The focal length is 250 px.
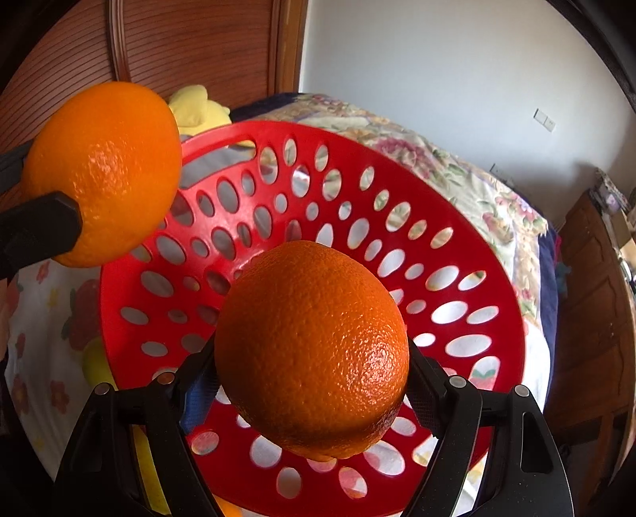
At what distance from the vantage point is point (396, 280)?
0.188m

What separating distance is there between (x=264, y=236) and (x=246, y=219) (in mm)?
23

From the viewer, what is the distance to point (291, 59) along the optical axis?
149.3cm

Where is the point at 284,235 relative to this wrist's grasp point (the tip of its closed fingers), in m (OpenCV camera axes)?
(-0.025, -0.061, 0.085)

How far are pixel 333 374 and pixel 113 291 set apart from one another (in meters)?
0.116

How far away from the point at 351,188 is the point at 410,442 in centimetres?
18.6

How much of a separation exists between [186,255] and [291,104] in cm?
108.0

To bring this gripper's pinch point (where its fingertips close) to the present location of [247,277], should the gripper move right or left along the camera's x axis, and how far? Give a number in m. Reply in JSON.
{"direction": "left", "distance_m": 0.024}

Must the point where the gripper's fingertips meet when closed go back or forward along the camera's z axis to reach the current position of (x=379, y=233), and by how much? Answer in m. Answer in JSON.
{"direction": "forward", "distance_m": 0.068}

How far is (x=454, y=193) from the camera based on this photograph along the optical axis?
786mm

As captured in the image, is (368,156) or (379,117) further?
(379,117)

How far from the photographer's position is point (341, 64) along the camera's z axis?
1478mm

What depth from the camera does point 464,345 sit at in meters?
0.122

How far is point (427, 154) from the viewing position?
2.907 feet

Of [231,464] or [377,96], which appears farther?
[377,96]

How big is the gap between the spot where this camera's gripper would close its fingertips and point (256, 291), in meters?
0.062

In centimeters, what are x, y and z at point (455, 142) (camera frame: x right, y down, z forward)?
(107.5, -90.3, 144.1)

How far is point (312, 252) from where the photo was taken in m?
0.087

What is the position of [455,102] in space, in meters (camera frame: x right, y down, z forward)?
(1.012, -1.127, 1.221)

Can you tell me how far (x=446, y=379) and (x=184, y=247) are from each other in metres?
0.168

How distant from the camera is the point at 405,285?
0.182 m

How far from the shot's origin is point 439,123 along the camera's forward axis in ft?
4.641

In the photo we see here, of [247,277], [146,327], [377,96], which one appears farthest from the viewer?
[377,96]

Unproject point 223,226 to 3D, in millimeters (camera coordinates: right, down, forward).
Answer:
(-69, -28, 180)

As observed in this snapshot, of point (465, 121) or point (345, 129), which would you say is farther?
point (465, 121)

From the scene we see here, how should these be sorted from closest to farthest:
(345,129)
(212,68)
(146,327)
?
(146,327) → (212,68) → (345,129)

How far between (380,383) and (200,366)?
0.205ft
